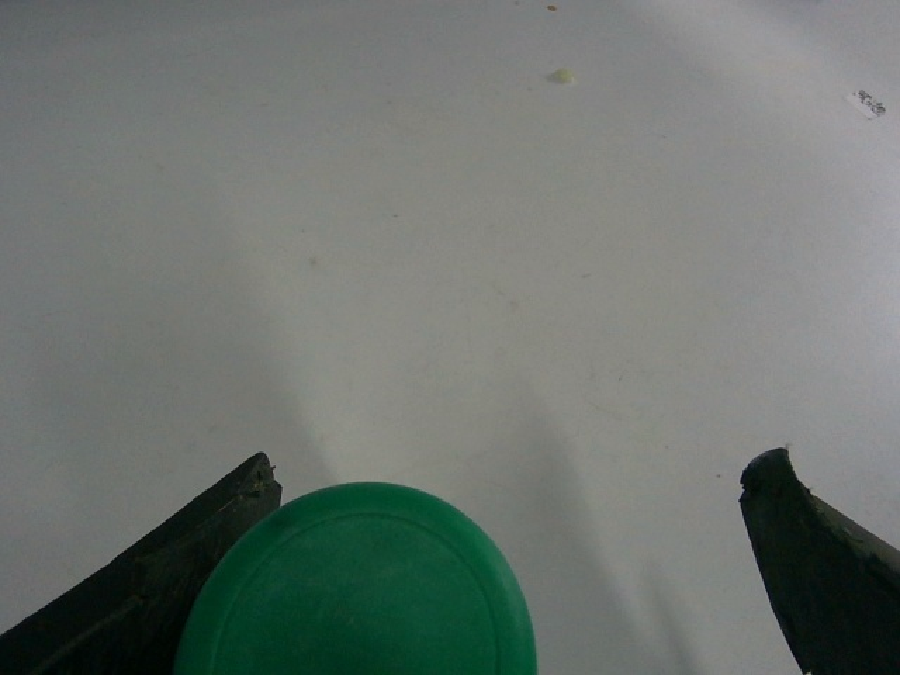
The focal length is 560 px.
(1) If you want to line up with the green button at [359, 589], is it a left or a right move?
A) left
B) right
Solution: A
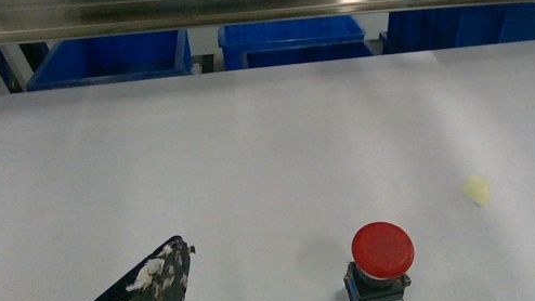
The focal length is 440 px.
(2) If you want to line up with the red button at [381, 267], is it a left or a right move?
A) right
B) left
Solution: A
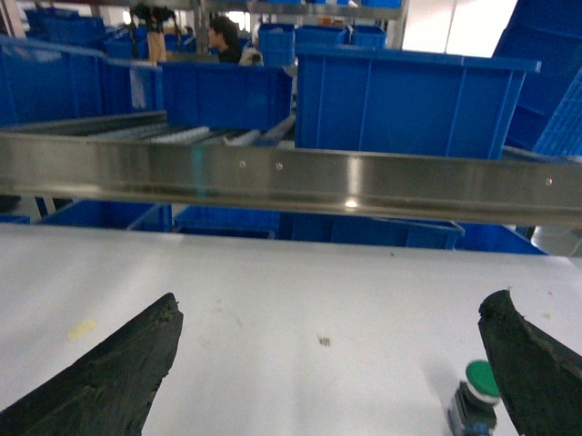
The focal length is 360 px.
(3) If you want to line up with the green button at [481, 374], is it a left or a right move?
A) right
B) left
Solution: A
